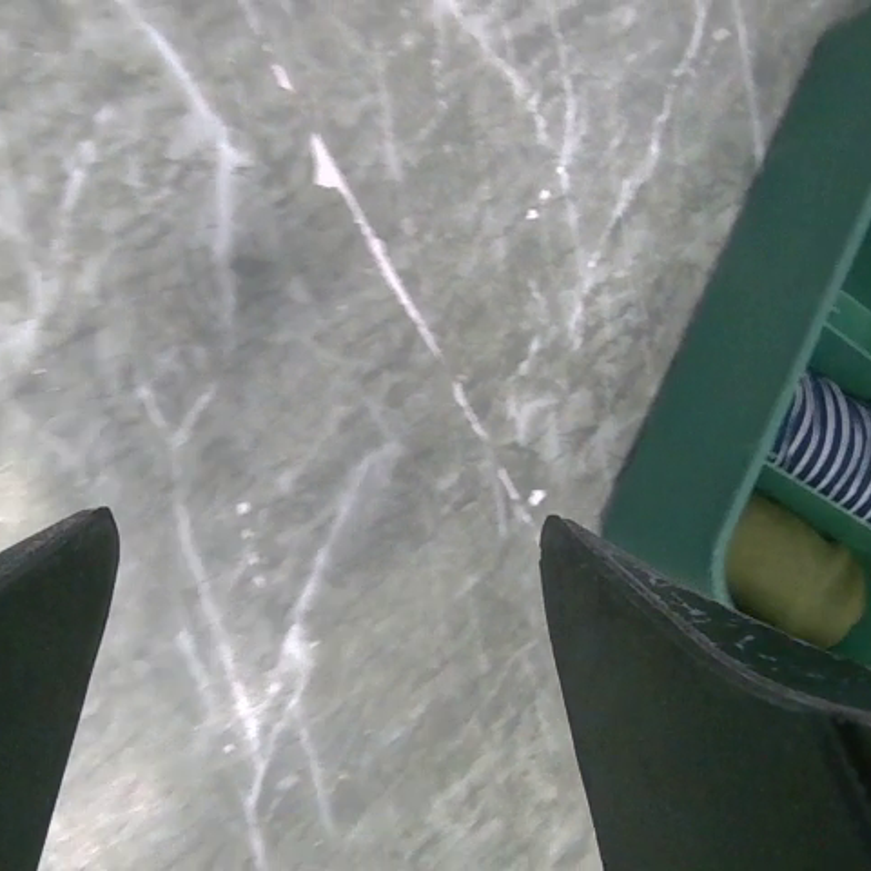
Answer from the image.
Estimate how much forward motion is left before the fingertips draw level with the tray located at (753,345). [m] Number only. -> 0.143
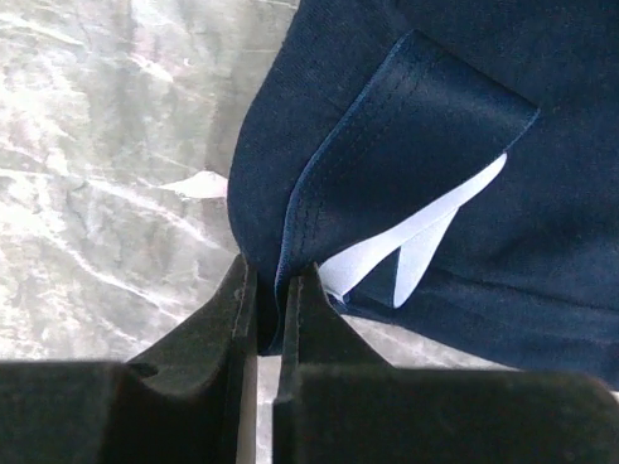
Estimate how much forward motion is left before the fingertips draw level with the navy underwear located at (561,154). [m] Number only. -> 0.015
